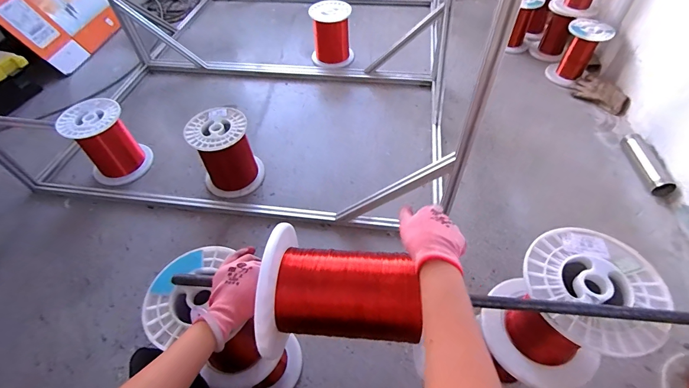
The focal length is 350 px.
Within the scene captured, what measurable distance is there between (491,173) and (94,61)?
2.00m

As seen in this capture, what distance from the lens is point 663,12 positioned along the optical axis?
1.22m

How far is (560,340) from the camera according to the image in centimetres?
60.8

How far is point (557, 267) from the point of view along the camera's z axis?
54.4cm

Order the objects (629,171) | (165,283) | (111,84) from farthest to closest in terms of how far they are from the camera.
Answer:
(111,84)
(629,171)
(165,283)

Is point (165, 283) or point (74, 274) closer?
point (165, 283)

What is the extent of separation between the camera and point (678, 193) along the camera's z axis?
3.538 feet

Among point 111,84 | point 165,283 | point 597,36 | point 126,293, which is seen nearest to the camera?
point 165,283

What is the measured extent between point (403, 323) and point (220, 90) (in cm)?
148.7

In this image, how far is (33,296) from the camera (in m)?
1.04

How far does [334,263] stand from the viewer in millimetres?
497

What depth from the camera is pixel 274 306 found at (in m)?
0.48

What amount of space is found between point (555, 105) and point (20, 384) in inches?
78.65

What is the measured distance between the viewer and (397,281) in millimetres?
474

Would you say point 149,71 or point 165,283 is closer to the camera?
point 165,283

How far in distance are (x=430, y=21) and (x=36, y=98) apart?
5.853 ft

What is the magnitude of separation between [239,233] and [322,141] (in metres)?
0.50

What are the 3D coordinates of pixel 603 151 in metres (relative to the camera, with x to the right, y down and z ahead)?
(0.919, -0.152, 1.236)

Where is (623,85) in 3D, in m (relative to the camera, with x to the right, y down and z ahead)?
(1.105, -0.429, 1.379)

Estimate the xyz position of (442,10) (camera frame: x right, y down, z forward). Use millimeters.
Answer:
(384, -718, 1368)

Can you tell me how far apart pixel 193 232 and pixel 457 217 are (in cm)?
87.2

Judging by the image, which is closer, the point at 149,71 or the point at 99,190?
the point at 99,190

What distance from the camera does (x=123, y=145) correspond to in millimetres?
1194
